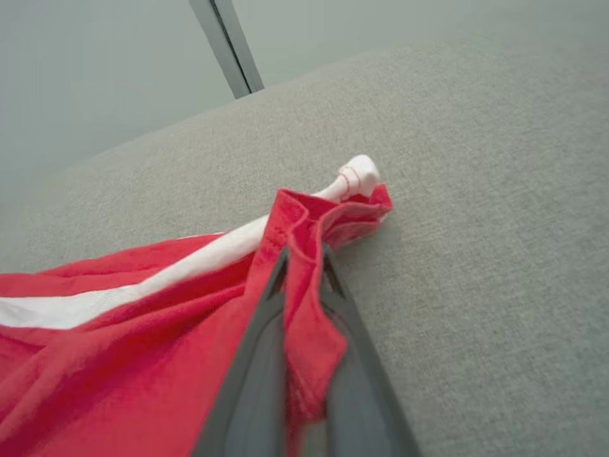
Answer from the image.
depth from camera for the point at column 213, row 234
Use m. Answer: The depth is 0.196 metres.
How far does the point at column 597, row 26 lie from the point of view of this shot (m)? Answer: The point at column 597, row 26 sits about 0.256 metres away.
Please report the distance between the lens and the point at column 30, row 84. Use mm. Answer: It's 642 millimetres away.
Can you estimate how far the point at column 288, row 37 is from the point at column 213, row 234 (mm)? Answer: My estimate is 603 millimetres.
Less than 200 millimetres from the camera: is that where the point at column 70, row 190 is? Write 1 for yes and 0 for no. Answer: 0
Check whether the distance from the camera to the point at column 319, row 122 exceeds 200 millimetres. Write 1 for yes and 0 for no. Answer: 1
